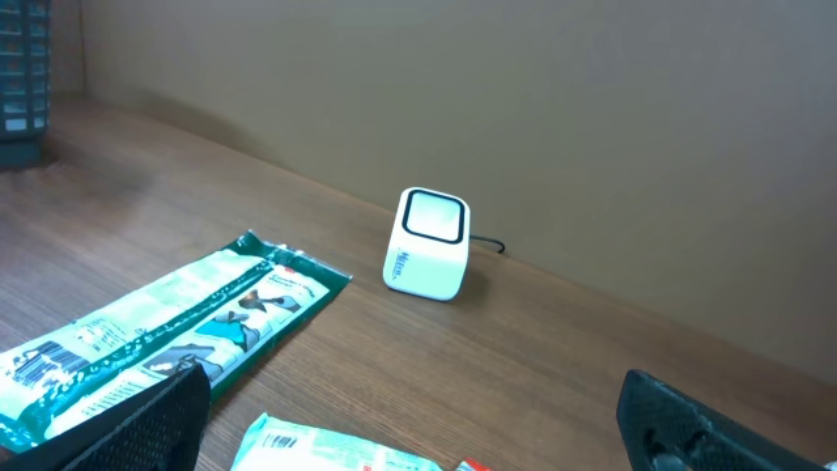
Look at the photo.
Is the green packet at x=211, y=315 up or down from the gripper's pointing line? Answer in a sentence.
In the gripper's frame, pointing straight at the green packet at x=211, y=315 requires the gripper to move down.
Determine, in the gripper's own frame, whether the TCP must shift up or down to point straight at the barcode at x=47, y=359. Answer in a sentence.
In the gripper's frame, the vertical direction toward the barcode at x=47, y=359 is down.
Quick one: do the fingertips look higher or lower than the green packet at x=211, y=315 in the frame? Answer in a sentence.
The fingertips are lower in the frame.
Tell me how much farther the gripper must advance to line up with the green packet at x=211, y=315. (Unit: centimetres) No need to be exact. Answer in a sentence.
To be level with the green packet at x=211, y=315, the gripper must still advance 22 centimetres.
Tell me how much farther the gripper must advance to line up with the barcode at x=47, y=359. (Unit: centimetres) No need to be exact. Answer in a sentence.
To be level with the barcode at x=47, y=359, the gripper must still advance 14 centimetres.
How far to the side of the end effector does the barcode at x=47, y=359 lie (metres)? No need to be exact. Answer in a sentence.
Laterally, the barcode at x=47, y=359 lies away from the gripper tips by 0.24 metres to the left.
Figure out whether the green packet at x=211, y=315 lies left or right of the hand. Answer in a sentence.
To center on the green packet at x=211, y=315, the arm must translate left.
